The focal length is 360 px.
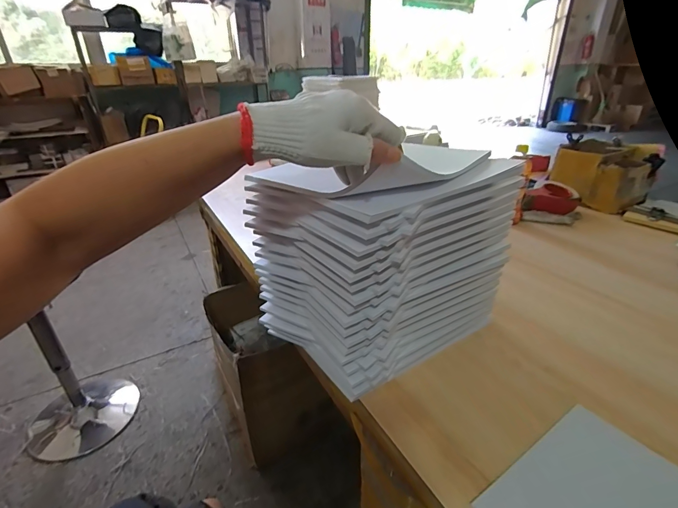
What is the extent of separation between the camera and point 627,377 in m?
0.496

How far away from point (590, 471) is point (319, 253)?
15.41 inches

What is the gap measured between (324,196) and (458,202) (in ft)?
0.523

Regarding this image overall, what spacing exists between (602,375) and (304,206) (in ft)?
1.538

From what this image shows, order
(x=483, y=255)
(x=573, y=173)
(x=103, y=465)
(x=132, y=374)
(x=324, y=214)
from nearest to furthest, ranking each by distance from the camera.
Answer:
(x=324, y=214) < (x=483, y=255) < (x=573, y=173) < (x=103, y=465) < (x=132, y=374)

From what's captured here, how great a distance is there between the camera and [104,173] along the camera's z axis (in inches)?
11.33

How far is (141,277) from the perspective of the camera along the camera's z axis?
226.7 centimetres

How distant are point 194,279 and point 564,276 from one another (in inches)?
76.90

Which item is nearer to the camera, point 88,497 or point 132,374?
point 88,497

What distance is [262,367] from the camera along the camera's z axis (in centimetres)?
99.1

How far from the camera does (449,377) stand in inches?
18.95

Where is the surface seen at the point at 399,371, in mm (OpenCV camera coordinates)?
(82, 160, 491)

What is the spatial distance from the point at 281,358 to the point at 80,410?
36.48 inches

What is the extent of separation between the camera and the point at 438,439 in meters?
0.407

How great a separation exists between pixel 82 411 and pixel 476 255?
5.023 ft

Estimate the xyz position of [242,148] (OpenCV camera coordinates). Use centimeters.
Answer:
(-7.8, -8.5, 29.1)

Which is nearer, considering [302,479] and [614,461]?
[614,461]

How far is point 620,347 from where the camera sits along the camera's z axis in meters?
0.547

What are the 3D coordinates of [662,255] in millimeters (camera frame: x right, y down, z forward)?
(713, 4, 796)

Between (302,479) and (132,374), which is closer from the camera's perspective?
(302,479)

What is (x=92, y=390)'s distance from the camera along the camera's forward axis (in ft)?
4.622

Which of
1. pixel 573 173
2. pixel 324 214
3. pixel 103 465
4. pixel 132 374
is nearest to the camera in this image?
pixel 324 214

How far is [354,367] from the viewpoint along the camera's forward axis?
0.449 meters
